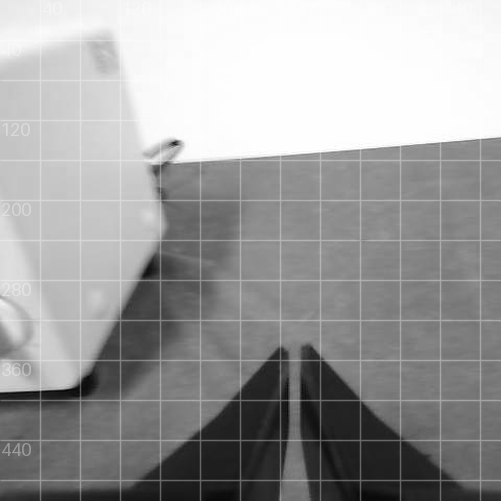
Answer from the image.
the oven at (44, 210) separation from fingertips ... 17.7 centimetres
